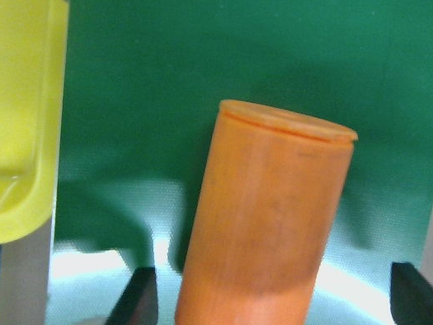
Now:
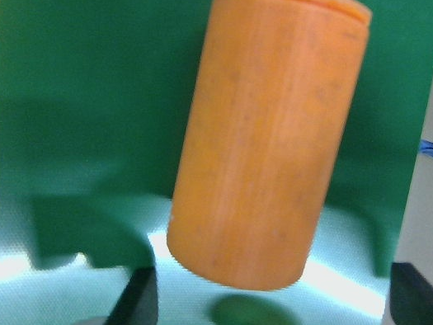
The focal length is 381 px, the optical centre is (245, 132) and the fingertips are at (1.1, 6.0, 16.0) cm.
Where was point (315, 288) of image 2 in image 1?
[327, 290]
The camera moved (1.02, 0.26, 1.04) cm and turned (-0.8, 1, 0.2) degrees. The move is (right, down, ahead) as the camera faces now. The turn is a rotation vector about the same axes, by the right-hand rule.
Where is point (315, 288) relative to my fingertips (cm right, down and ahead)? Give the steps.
Match in image 1: (327, 290)
Lens distortion: small
Without the rotation = (327, 290) rotated by (0.8, -1, -0.2) degrees = (320, 283)
Disparity in x = 320 - 315 = 5 px, too small to triangulate
Depth ~ 15.1 cm
Right of the camera = (x - centre x) * depth / focal length = (315 - 245) * 15.1 / 381 = 2.8 cm
Down from the camera = (y - centre y) * depth / focal length = (288 - 132) * 15.1 / 381 = 6.2 cm
From the fingertips = (right, down, depth) - fingertips = (2.8, 6.2, 15.1) - (1.1, 6.0, 16.0) = (1.7, 0.2, -0.9) cm
Would the fingertips close on that exact spot? yes
